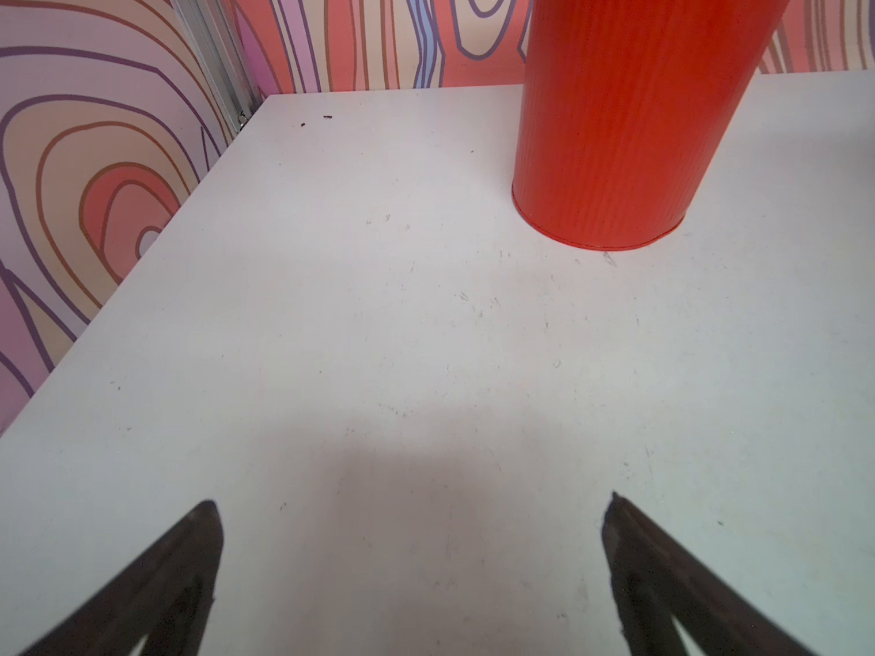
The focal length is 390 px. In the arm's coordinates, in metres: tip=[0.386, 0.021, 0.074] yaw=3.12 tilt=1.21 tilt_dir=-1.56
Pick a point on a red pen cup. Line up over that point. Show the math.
Red pen cup: pixel (632, 115)
Where the gripper would land: (424, 575)
Gap right in the picture ≈ 0.102 m
Gap up in the picture ≈ 0.144 m
Picture right, in the arm's axes = (cos(yaw), sin(yaw)) = (cos(3.12), sin(3.12)) = (-1.000, 0.022)
Picture up, in the arm's axes = (-sin(yaw), cos(yaw)) = (-0.022, -1.000)
Move = gap right × picture right + gap up × picture up = 0.102 × (-1.000, 0.022) + 0.144 × (-0.022, -1.000) = (-0.105, -0.142) m
Goal = tip + move = (0.386, 0.021) + (-0.105, -0.142) = (0.281, -0.121) m
Length of the move = √((-0.105)² + (-0.142)²) = 0.177 m
Lined up before the move (within 0.02 m)? 0.177 ≥ 0.02, so no
